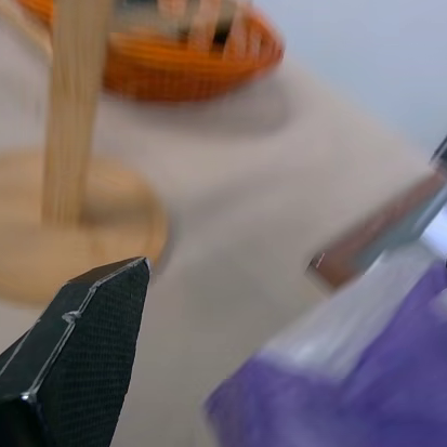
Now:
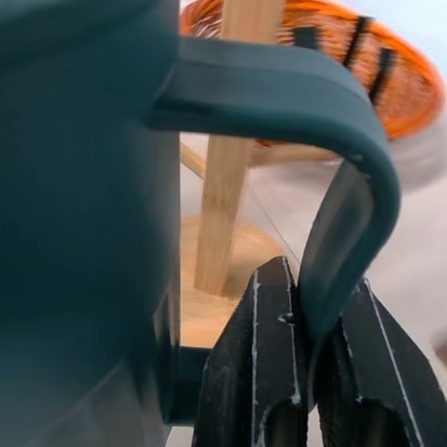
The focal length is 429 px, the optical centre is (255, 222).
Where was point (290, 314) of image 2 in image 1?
on the gripper
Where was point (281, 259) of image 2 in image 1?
on the gripper
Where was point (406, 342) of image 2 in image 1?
on the gripper
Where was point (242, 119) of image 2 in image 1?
moved
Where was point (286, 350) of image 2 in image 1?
on the gripper
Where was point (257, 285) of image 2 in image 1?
on the gripper
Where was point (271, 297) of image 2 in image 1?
on the gripper
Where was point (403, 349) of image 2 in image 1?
on the gripper
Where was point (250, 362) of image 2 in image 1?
on the gripper
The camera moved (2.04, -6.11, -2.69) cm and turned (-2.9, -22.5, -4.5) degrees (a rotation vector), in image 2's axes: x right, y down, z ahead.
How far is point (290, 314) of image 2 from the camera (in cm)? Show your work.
Same point in image 1: it moves with the camera, so can't triangulate
Estimated depth ~ 7.0 cm
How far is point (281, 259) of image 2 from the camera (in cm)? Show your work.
Same point in image 1: it moves with the camera, so can't triangulate
Estimated depth ~ 8.8 cm
